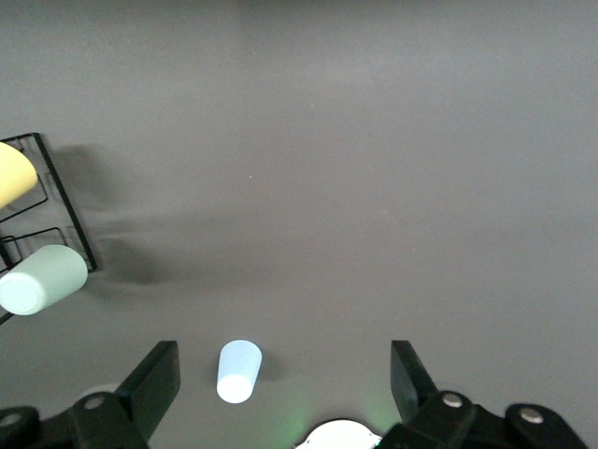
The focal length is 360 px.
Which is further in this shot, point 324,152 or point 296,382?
point 296,382

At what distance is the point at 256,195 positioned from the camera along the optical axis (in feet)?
1.881

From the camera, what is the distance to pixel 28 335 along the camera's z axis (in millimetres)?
635

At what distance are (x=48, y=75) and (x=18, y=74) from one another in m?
0.040

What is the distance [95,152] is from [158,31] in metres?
0.199

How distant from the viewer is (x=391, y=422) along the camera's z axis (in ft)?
2.410

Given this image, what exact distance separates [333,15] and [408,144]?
0.215m

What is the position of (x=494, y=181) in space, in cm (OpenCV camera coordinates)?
(31.4, -7.3, 58.3)

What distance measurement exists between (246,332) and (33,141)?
45.3 cm

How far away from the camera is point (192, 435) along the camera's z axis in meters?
0.722

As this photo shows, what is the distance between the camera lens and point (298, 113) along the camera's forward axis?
1.762 feet

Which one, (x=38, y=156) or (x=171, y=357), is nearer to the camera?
(x=171, y=357)

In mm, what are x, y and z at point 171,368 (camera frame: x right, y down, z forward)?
(-52, 57, 145)

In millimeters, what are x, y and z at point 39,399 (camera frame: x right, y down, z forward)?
(-495, 329, 678)

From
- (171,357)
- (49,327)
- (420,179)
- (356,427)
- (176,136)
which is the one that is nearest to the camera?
(171,357)

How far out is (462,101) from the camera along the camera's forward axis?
541 millimetres

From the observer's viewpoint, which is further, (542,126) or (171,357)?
(542,126)

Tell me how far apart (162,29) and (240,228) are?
306 millimetres

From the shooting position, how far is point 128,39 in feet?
1.627

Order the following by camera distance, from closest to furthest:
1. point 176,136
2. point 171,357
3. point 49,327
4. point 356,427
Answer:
1. point 171,357
2. point 176,136
3. point 49,327
4. point 356,427

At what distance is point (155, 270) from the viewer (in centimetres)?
60.7

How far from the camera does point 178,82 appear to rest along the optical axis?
1.694 feet

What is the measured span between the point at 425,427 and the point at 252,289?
0.549 meters
